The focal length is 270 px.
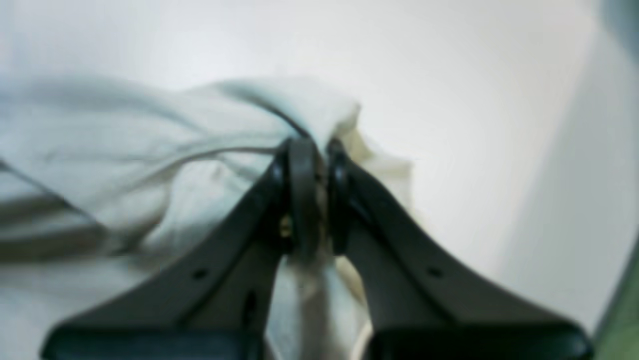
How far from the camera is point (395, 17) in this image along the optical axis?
0.22 meters

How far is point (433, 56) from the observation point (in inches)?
8.83

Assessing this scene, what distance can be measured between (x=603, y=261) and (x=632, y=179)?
0.262 ft

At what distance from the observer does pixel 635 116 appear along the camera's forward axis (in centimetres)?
24.4

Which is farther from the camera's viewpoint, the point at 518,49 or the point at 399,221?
the point at 518,49

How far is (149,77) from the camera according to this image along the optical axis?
7.79 inches

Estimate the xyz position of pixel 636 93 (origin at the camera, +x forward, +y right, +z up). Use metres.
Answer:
(0.246, 0.292, 0.080)

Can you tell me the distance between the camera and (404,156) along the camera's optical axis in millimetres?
216

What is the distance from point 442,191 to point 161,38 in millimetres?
243

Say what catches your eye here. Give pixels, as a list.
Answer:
- t-shirt [150, 150]

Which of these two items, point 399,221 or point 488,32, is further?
point 488,32

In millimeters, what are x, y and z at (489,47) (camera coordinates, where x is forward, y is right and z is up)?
(231, 144, 113)

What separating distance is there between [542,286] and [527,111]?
0.478 ft

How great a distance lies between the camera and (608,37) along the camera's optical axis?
0.25m

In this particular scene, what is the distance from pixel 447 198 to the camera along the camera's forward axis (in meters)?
0.22

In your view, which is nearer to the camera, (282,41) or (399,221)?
(399,221)

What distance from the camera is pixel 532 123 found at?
232mm

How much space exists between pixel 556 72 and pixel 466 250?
177mm
